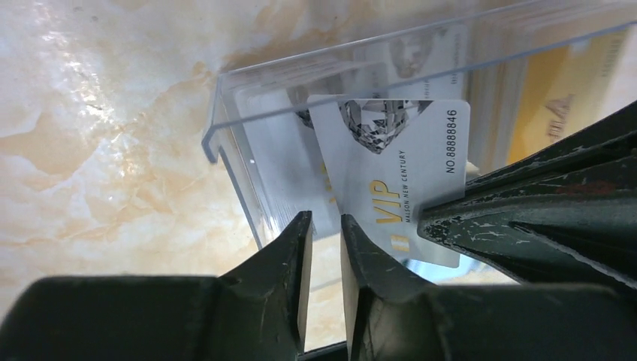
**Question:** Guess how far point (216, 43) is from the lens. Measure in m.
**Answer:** ~0.144m.

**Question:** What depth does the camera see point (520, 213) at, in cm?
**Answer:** ~9.6cm.

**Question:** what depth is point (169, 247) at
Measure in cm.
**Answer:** ~20.0cm.

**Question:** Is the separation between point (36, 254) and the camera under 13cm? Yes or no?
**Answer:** No.

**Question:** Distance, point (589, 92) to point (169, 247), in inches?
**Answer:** ~9.8in.

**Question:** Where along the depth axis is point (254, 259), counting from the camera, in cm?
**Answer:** ~9.2cm.

